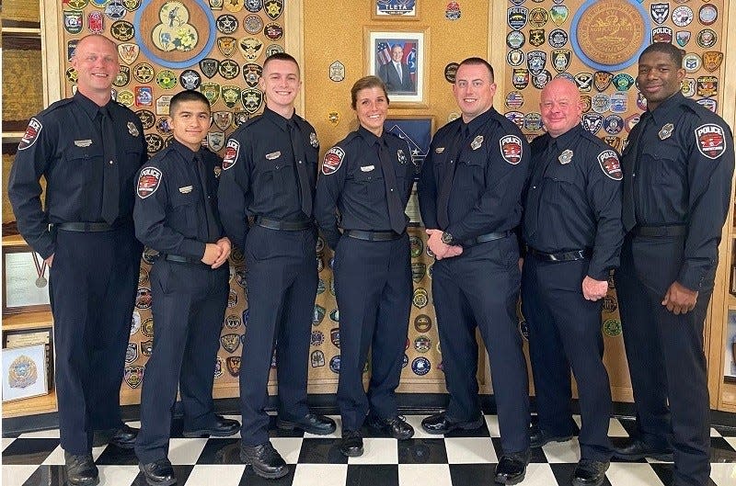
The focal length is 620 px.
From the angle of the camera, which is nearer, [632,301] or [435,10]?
[632,301]

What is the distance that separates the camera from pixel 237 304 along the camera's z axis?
3.80 m

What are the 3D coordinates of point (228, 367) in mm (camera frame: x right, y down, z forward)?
(-862, 774, 3834)

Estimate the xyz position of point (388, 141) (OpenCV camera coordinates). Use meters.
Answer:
(0.11, -0.55, 3.37)

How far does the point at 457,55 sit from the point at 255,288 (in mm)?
1818

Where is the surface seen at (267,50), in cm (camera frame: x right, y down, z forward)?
(-60, -115, 368)

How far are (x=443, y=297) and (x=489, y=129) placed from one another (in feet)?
3.04

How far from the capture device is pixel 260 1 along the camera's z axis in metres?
3.65

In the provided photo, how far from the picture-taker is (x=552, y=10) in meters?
3.65

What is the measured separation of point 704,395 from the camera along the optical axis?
2.84 m

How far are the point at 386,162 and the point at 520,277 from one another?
3.02ft

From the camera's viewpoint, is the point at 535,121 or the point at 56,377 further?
the point at 535,121

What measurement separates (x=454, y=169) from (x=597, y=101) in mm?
1117

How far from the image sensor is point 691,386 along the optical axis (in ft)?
9.33

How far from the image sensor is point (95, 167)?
3055 mm

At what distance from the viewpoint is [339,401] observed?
3.36 m

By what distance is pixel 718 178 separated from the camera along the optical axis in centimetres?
272

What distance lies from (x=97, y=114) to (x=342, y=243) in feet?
4.58

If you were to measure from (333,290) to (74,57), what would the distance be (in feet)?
6.27

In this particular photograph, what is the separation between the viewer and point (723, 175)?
273 cm
